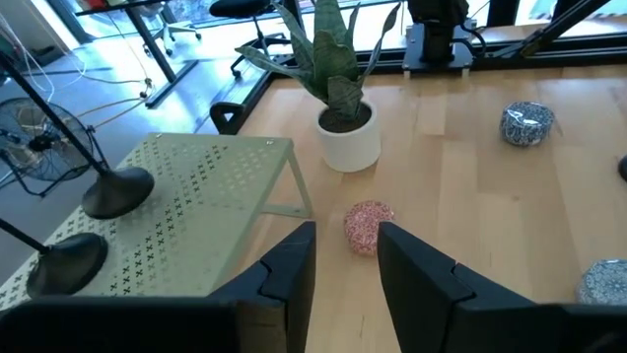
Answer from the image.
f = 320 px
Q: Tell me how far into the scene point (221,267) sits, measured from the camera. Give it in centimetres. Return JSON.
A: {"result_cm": 26}
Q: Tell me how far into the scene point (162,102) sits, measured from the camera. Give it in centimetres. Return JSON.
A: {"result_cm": 279}
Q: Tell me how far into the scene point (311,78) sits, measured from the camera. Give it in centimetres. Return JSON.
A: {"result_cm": 41}
